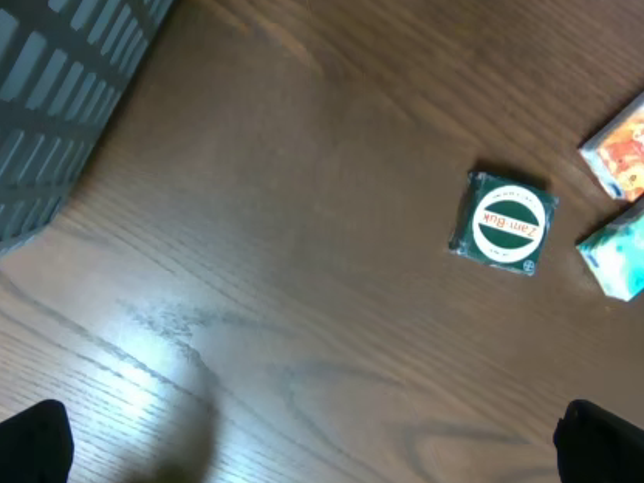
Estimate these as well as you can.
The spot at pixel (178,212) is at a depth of 0.367 metres.
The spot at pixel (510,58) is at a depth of 0.382 metres.
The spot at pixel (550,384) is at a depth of 0.413 metres.
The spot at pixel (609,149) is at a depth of 0.368 metres.
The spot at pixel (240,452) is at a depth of 0.390 metres.
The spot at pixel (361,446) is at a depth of 0.400 metres.
